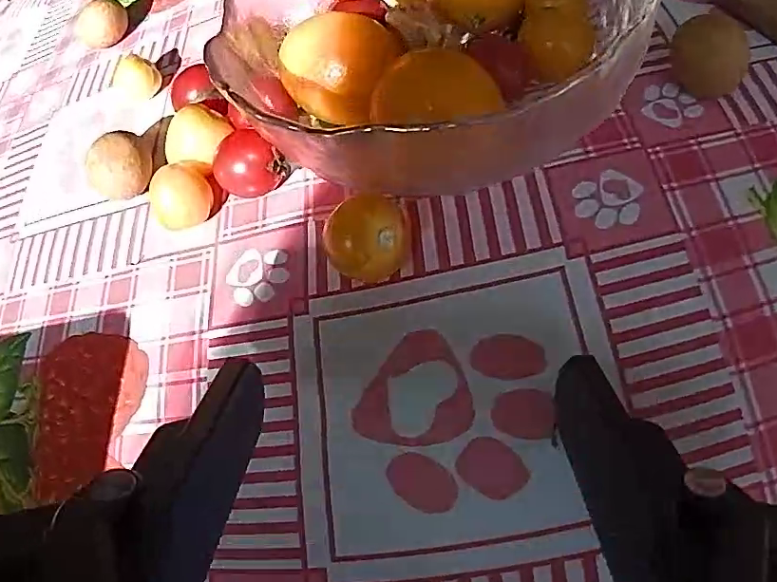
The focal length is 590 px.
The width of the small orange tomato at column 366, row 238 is 0.02m.
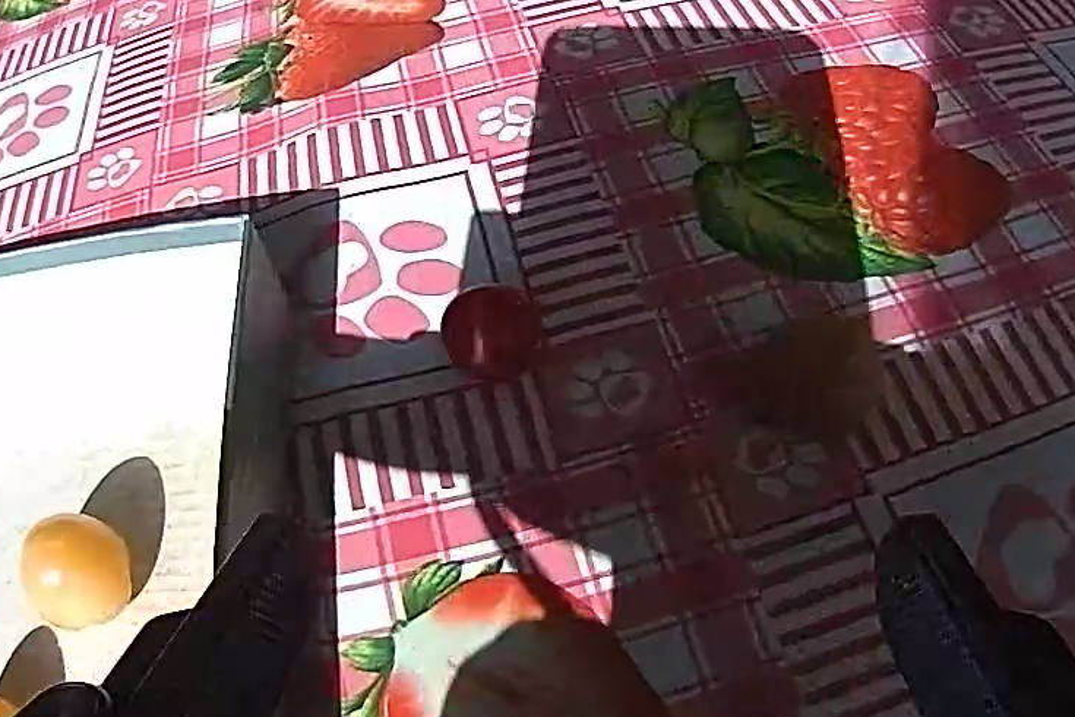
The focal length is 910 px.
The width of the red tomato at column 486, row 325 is 0.02m.
